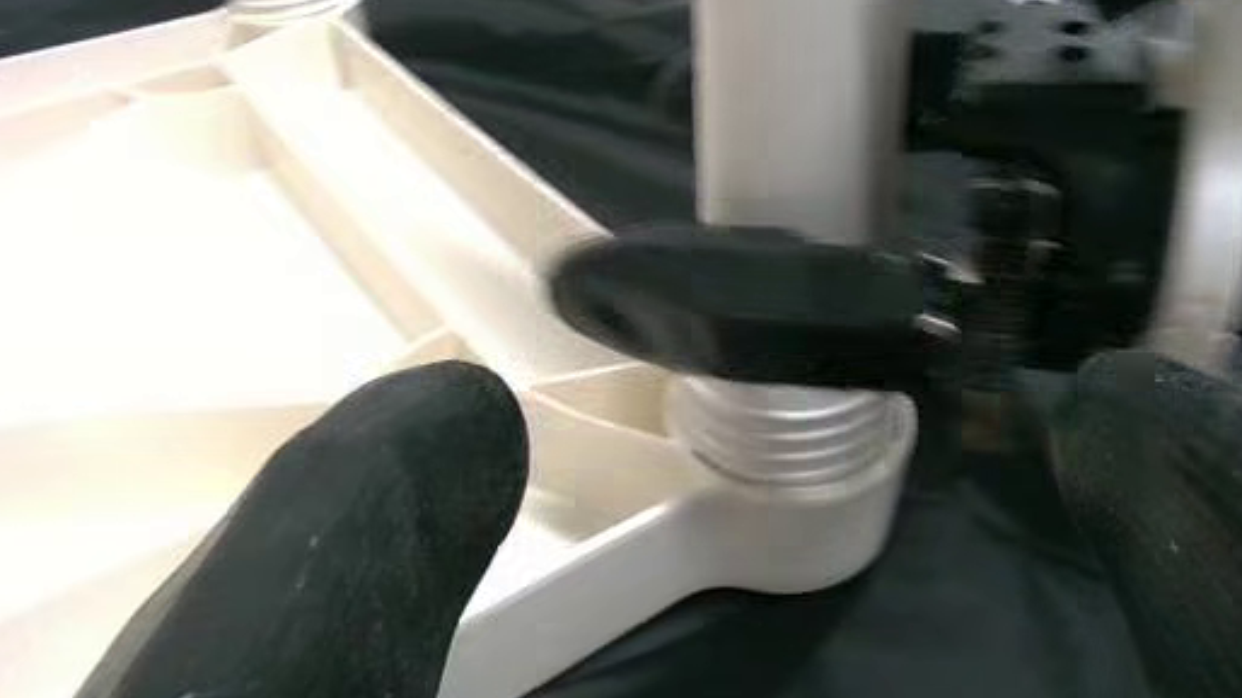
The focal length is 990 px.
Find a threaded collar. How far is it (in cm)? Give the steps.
Position in the image: (788, 431)
Opposite edges: (671, 426), (888, 444)
Apparent size = sqrt((888 - 671)^2 + (444 - 426)^2) = 218 px
True size: about 4.2 cm
Depth = focal length * true size / apparent size = 990 * 4.2 / 218 = 19.1 cm
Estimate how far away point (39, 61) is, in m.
0.299
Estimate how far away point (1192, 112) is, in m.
0.139
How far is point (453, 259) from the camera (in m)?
0.285
